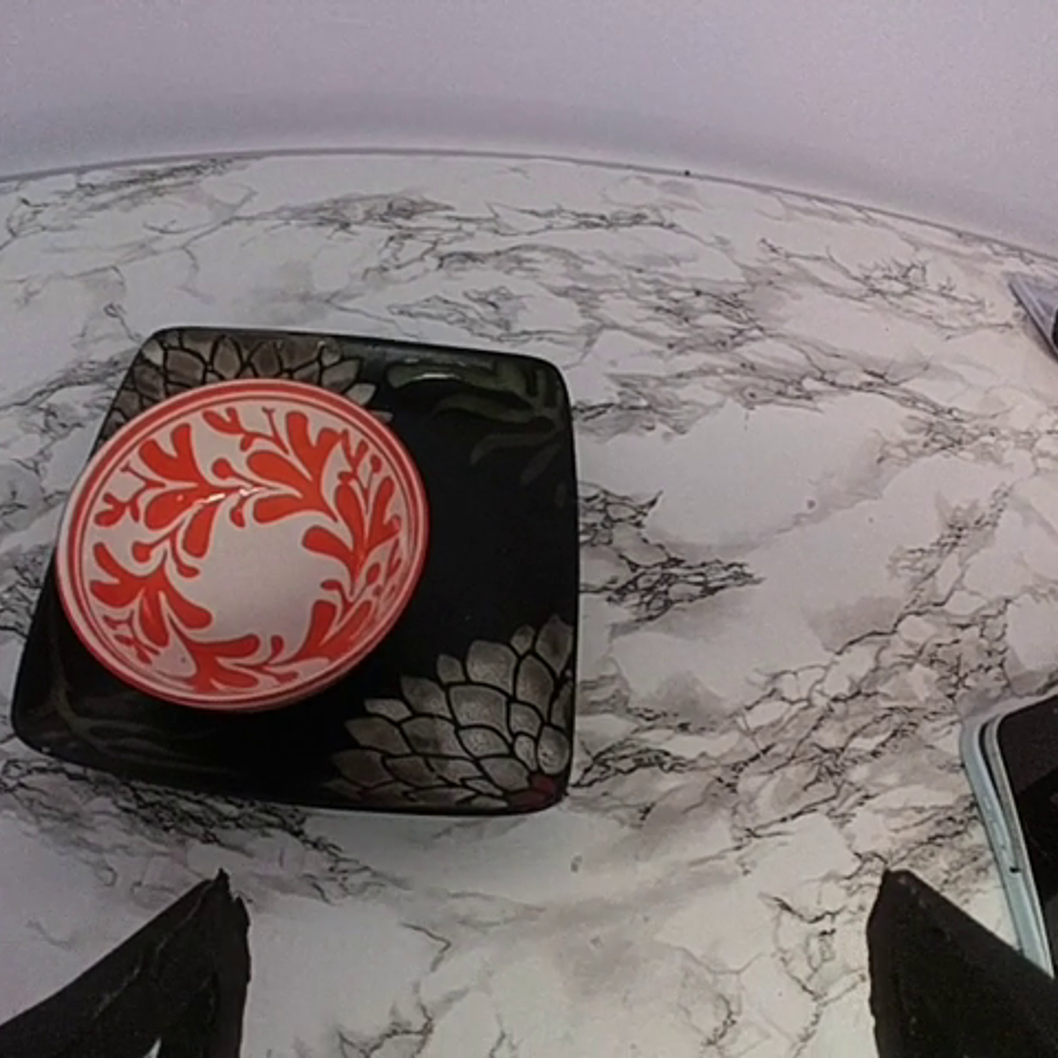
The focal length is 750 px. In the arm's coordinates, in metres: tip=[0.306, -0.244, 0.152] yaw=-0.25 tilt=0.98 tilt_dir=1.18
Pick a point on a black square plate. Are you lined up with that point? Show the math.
Black square plate: pixel (450, 721)
Spot straight below the gripper: (462, 937)
Gap right in the picture ≈ -0.007 m
Gap up in the picture ≈ 0.072 m
Picture right, in the arm's axes = (cos(yaw), sin(yaw)) = (cos(-0.25), sin(-0.25)) = (0.969, -0.247)
Picture up, in the arm's axes = (-sin(yaw), cos(yaw)) = (0.247, 0.969)
Move = gap right × picture right + gap up × picture up = -0.007 × (0.969, -0.247) + 0.072 × (0.247, 0.969) = (0.011, 0.071) m
Target = tip + move = (0.306, -0.244) + (0.011, 0.071) = (0.317, -0.173) m
Distance to move = √(0.011² + 0.071²) = 0.072 m
Lined up (within 0.02 m)? 0.072 ≥ 0.02, so no
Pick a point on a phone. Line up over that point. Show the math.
Phone: pixel (1052, 792)
Spot straight below the gripper: (462, 937)
Gap right in the picture ≈ 0.243 m
Gap up in the picture ≈ 0.037 m
Picture right, in the arm's axes = (cos(yaw), sin(yaw)) = (cos(-0.25), sin(-0.25)) = (0.969, -0.247)
Picture up, in the arm's axes = (-sin(yaw), cos(yaw)) = (0.247, 0.969)
Move = gap right × picture right + gap up × picture up = 0.243 × (0.969, -0.247) + 0.037 × (0.247, 0.969) = (0.245, -0.024) m
Target = tip + move = (0.306, -0.244) + (0.245, -0.024) = (0.551, -0.268) m
Distance to move = √(0.245² + (-0.024)²) = 0.246 m
Already lined up (within 0.02 m)? 0.246 ≥ 0.02, so no
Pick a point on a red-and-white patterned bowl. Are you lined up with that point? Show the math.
Red-and-white patterned bowl: pixel (243, 534)
Spot straight below the gripper: (462, 937)
Gap right in the picture ≈ -0.087 m
Gap up in the picture ≈ 0.130 m
Picture right, in the arm's axes = (cos(yaw), sin(yaw)) = (cos(-0.25), sin(-0.25)) = (0.969, -0.247)
Picture up, in the arm's axes = (-sin(yaw), cos(yaw)) = (0.247, 0.969)
Move = gap right × picture right + gap up × picture up = -0.087 × (0.969, -0.247) + 0.130 × (0.247, 0.969) = (-0.052, 0.147) m
Target = tip + move = (0.306, -0.244) + (-0.052, 0.147) = (0.254, -0.097) m
Distance to move = √((-0.052)² + 0.147²) = 0.156 m
Lined up (within 0.02 m)? 0.156 ≥ 0.02, so no
